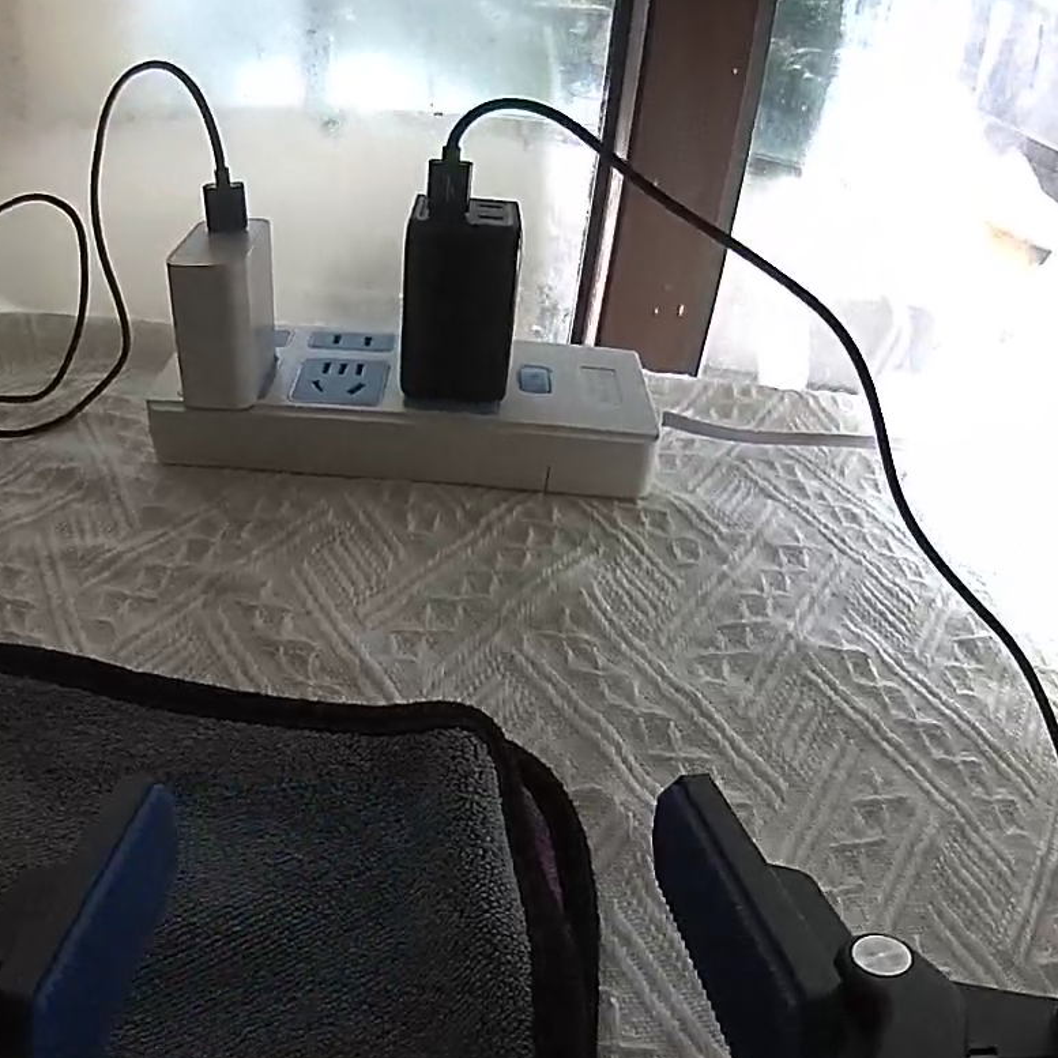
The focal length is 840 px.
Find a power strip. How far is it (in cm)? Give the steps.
Pixel: (573, 424)
Opposite edges: (152, 387), (659, 426)
Size in pixels = √((659 - 152)² + (426 - 387)²) = 508 px
Physical size ≈ 18.7 cm
Depth = focal length · physical size / size in pixels = 840 · 18.7 / 508 = 30.9 cm
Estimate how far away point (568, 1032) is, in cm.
14.7
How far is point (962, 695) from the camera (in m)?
0.23
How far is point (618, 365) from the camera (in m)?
0.33
